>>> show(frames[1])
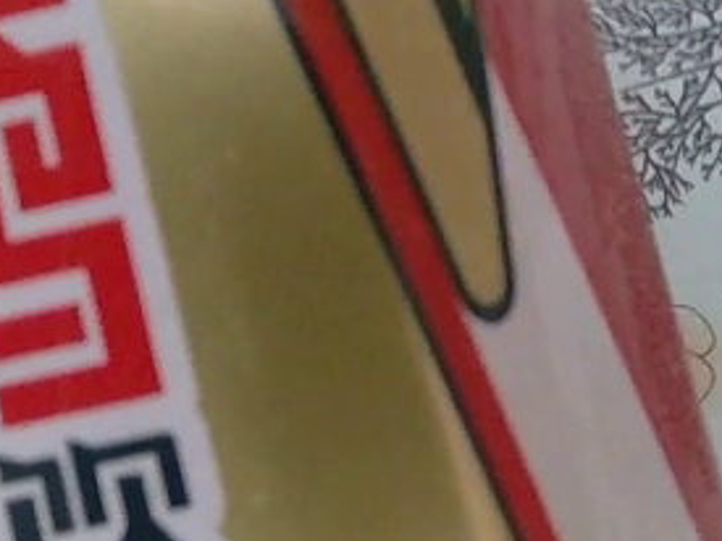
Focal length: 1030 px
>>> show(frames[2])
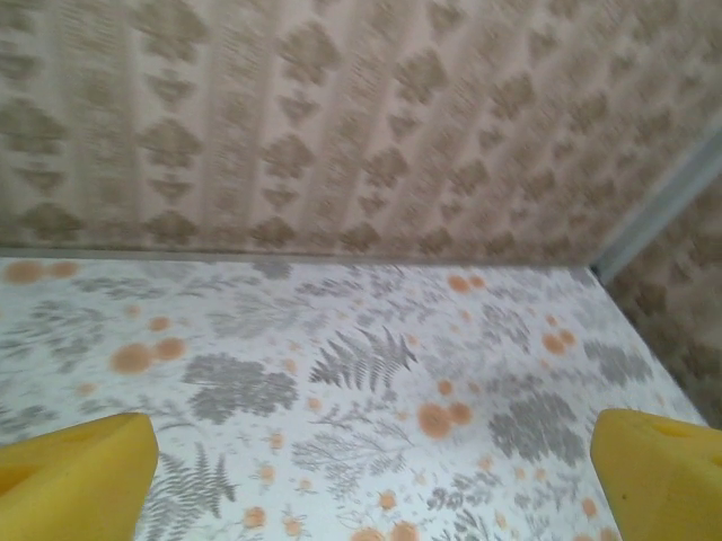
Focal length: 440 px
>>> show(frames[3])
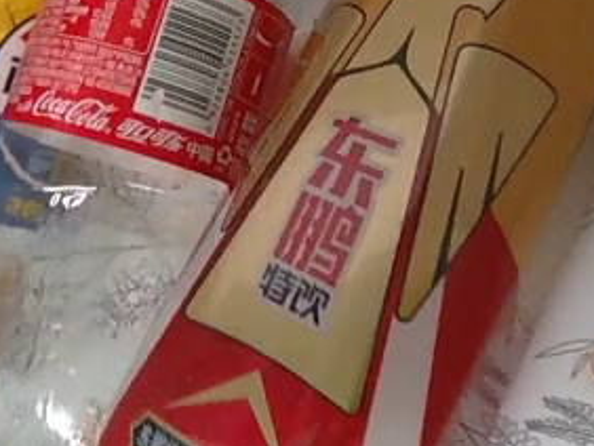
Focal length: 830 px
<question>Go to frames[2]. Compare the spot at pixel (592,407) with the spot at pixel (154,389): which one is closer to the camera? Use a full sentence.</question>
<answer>Looking at the spot at pixel (592,407) and the spot at pixel (154,389), what sits nearer the lens is the spot at pixel (154,389).</answer>
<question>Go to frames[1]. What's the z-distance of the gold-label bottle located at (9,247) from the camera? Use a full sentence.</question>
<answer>The gold-label bottle located at (9,247) lies at roughly 1.9 inches from the camera.</answer>
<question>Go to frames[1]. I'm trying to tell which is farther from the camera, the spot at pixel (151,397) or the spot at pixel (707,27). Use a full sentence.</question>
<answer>Of the spot at pixel (151,397) and the spot at pixel (707,27), the camera is farther from the spot at pixel (707,27).</answer>
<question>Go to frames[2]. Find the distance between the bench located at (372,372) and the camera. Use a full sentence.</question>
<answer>Seen from the camera, the bench located at (372,372) lies at a depth of 22.7 inches.</answer>
